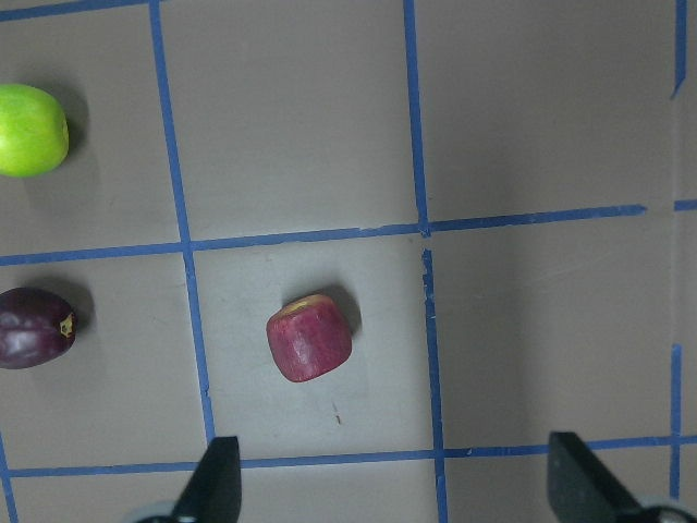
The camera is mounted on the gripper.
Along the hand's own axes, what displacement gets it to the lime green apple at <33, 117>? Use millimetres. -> 290 millimeters left, 152 millimeters up and 291 millimeters forward
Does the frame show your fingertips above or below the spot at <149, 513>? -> above
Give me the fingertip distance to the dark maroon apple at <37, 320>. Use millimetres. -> around 434 millimeters
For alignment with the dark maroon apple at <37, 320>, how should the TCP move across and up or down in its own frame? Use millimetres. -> 307 millimeters left and 31 millimeters down
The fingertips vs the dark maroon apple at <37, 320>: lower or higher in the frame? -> lower
